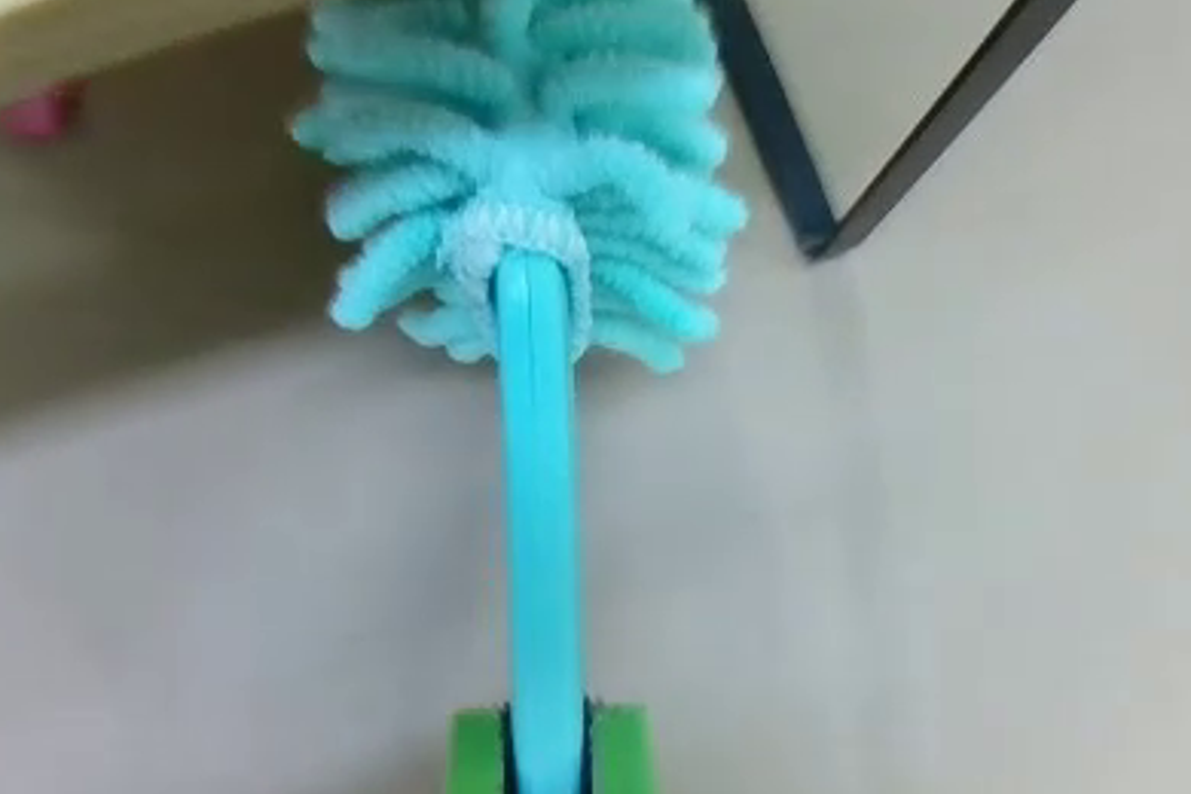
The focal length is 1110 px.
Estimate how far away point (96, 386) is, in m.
0.239
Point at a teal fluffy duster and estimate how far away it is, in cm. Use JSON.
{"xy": [517, 99], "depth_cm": 15.2}
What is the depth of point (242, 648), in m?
0.229
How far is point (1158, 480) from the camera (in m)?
0.235
